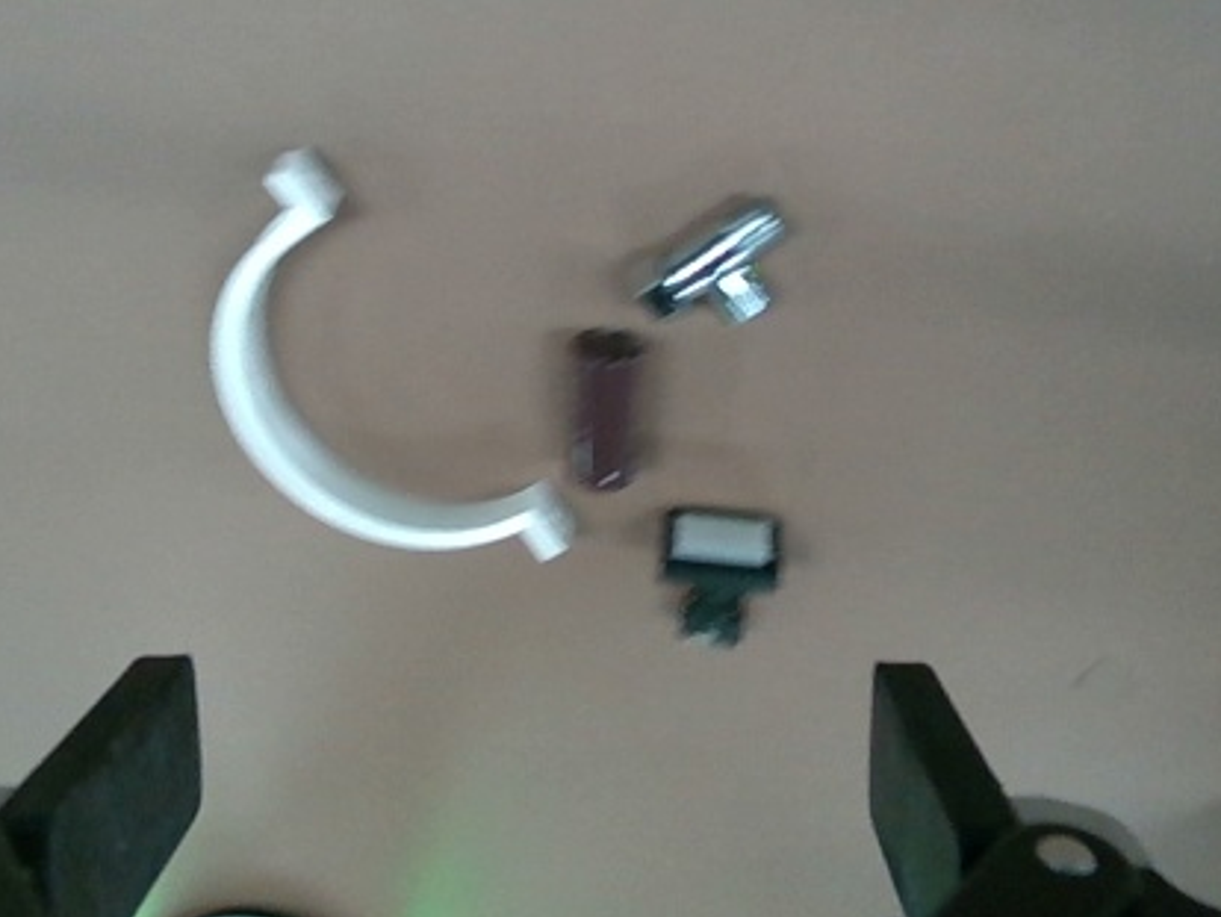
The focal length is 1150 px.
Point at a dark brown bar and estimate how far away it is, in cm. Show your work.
Position in the image: (606, 408)
Opposite edges: (607, 328), (607, 490)
Span in the image = 490 - 328 = 162 px
Actual span ≈ 6.6 cm
Distance from the camera = focal length × actual span / span in the image = 1150 × 6.6 / 162 = 46.9 cm
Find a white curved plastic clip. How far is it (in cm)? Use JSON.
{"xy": [263, 426], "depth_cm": 48.2}
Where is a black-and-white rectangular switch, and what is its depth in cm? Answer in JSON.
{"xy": [721, 546], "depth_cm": 47.5}
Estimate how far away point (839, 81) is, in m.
0.42
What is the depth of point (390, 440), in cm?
49.9
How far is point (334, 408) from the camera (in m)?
0.49
